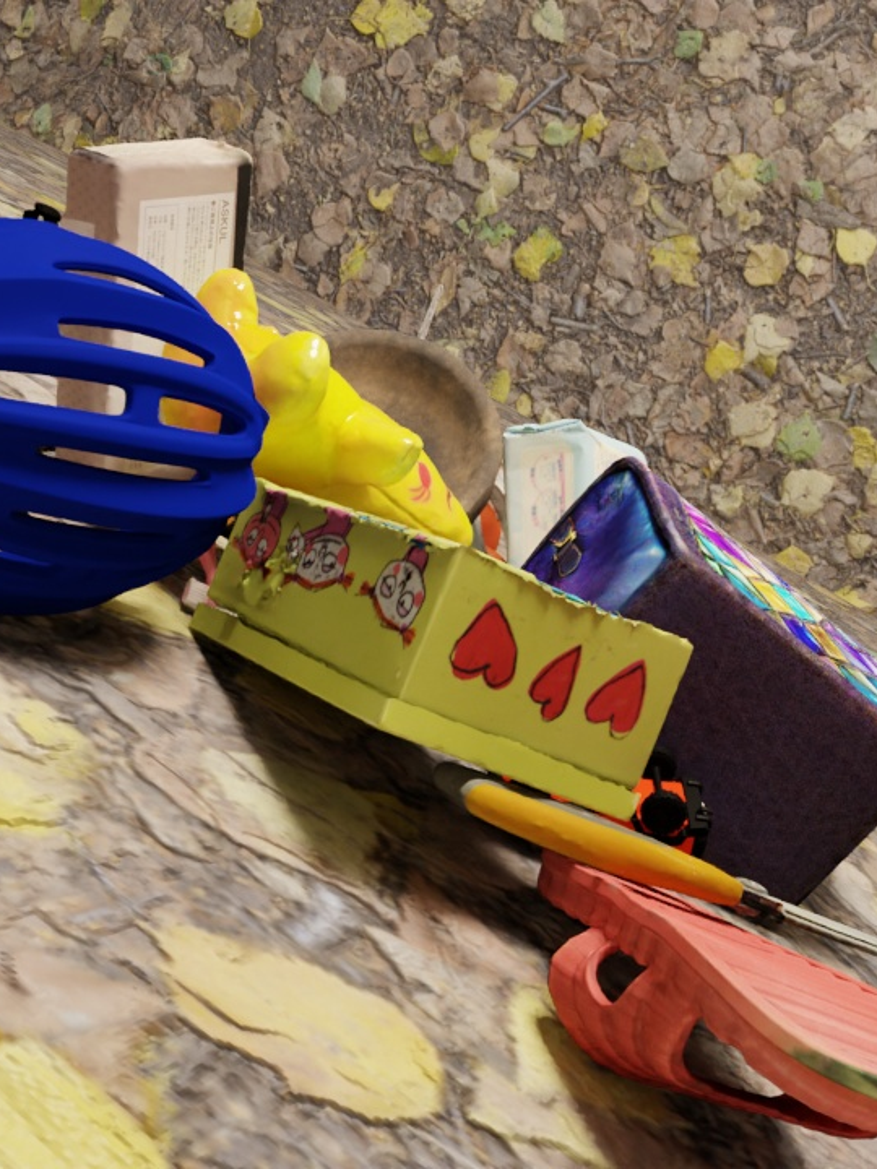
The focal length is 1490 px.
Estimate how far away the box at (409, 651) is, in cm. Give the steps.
Opposite edges: (216, 565), (659, 733)
Physical size ≈ 20.0 cm
Size in pixels = √((659 − 216)² + (733 − 565)²) = 474 px
Depth = focal length × physical size ÷ size in pixels = 1490 × 20.0 ÷ 474 = 62.9 cm
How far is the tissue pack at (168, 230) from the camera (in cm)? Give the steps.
Opposite edges: (168, 139), (126, 474)
Physical size ≈ 17.4 cm
Size in pixels = √((168 − 126)² + (474 − 139)²) = 338 px
Depth = focal length × physical size ÷ size in pixels = 1490 × 17.4 ÷ 338 = 76.7 cm
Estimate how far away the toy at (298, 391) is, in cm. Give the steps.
Opposite edges: (212, 274), (469, 544)
Physical size ≈ 19.4 cm
Size in pixels = √((469 − 212)² + (544 − 274)²) = 373 px
Depth = focal length × physical size ÷ size in pixels = 1490 × 19.4 ÷ 373 = 77.5 cm
